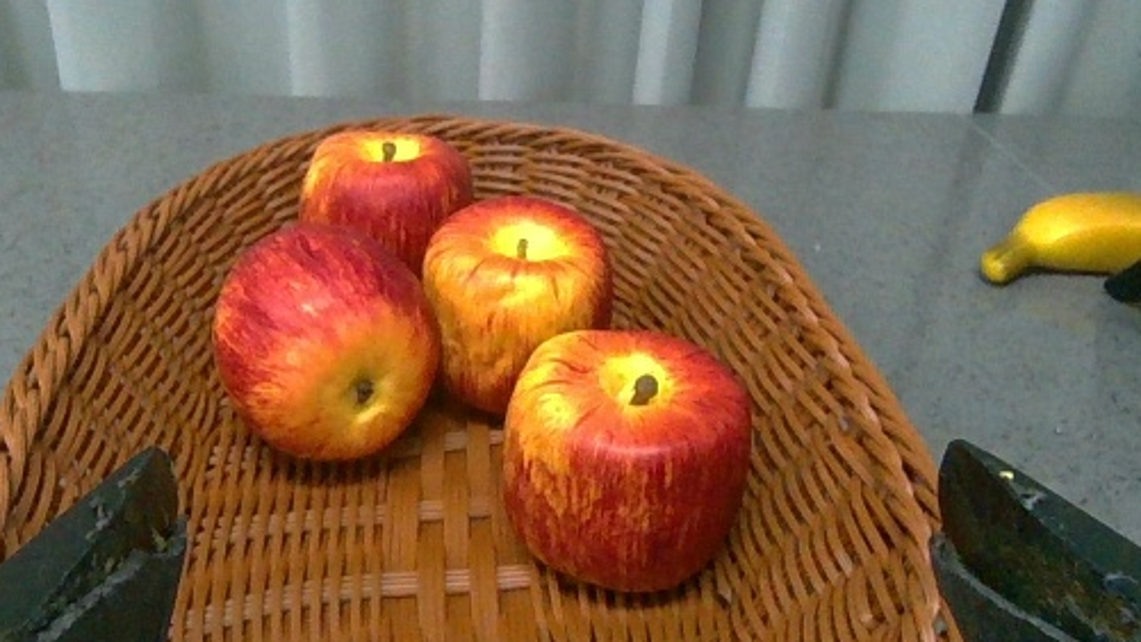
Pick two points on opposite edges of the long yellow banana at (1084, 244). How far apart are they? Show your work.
Real size ≈ 3.8 cm
Edges: (1079, 195), (1087, 272)
Size in pixels = sqrt((1087 - 1079)^2 + (272 - 195)^2) = 77 px
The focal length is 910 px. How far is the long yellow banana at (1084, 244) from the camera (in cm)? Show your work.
Distance from the camera = focal length * real size / size in pixels = 910 * 3.8 / 77 = 44.9 cm
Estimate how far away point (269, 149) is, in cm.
39.1
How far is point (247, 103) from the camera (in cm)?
64.7
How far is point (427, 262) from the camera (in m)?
0.314
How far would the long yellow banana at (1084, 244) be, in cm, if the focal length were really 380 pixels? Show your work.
Distance from the camera = focal length * real size / size in pixels = 380 * 3.8 / 77 = 18.8 cm
